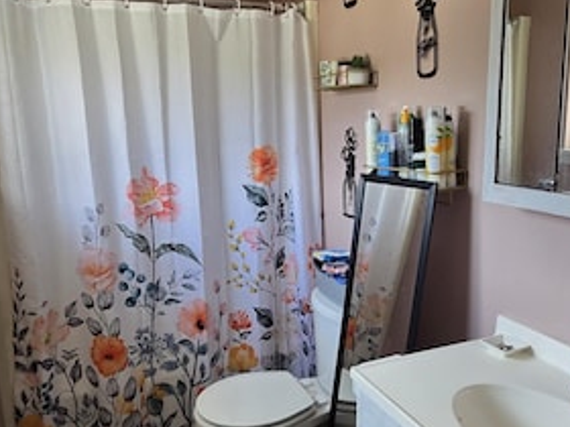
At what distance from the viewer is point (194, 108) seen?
90.3 inches

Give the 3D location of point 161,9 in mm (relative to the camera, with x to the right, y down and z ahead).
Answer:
(-492, -823, 2206)

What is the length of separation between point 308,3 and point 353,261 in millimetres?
1169

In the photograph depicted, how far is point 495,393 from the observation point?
49.1 inches

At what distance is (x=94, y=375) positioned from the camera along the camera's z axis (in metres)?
2.23

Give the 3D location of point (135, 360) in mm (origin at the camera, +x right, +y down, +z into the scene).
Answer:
(-625, 620, 2290)

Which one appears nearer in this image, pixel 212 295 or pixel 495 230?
pixel 495 230

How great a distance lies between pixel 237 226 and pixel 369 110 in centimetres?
80

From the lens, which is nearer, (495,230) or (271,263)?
(495,230)

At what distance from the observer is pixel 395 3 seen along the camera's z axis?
1822mm

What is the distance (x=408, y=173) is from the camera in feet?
5.61

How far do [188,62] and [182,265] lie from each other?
85cm

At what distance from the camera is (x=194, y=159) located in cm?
229

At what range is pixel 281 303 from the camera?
254 cm

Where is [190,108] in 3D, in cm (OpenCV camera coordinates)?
(-39, -43, 226)

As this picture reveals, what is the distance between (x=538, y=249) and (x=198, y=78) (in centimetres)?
153

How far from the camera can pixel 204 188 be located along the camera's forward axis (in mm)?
2357

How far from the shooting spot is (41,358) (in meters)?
2.13

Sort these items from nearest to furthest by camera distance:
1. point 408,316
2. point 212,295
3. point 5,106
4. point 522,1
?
point 522,1 < point 408,316 < point 5,106 < point 212,295

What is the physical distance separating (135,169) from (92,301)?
559 millimetres

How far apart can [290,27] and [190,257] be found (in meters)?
1.08

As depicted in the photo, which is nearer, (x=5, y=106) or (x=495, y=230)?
(x=495, y=230)

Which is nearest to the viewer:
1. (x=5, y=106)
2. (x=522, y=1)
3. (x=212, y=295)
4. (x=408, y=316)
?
(x=522, y=1)
